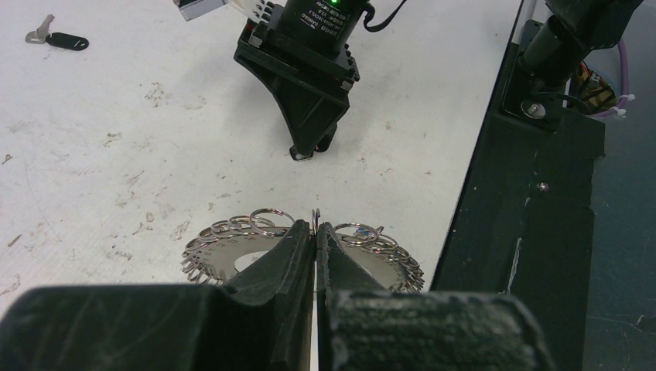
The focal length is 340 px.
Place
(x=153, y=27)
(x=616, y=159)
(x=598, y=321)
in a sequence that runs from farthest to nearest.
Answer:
(x=153, y=27), (x=616, y=159), (x=598, y=321)

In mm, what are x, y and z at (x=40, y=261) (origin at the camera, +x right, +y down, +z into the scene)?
(-244, 62, 283)

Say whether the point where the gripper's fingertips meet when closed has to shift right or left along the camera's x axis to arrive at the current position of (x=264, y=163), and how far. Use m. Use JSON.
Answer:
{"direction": "left", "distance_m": 0.059}

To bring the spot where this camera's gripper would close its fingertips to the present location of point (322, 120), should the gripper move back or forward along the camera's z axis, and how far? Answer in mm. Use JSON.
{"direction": "forward", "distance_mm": 154}

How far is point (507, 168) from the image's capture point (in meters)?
0.368

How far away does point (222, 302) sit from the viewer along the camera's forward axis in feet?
0.130

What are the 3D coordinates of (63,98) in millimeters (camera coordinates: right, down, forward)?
(-289, -100, 362)

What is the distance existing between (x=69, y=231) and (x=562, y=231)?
1.551ft

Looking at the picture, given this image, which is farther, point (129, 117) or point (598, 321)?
point (129, 117)

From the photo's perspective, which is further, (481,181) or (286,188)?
(481,181)

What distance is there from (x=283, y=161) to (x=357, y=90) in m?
0.134

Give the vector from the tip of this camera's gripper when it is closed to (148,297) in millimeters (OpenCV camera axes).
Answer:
(-13, -6, -116)

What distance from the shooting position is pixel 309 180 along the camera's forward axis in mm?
341

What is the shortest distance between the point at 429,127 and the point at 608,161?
0.212 m

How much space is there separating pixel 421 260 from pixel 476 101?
0.732 ft

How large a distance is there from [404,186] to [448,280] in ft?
0.329

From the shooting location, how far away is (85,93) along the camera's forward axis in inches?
14.49

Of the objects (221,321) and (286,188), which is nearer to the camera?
(221,321)

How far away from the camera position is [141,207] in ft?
1.026

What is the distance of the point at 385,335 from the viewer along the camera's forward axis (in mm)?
31

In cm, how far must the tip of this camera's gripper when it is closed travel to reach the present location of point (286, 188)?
18.9

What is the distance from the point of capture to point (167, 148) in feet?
1.130

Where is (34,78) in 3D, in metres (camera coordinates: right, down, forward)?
(-0.328, -0.125, 0.371)

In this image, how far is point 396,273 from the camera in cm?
17.3

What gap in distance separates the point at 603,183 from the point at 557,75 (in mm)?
140

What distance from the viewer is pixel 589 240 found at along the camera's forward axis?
33.5 centimetres

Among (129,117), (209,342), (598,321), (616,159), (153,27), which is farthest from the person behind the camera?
(153,27)
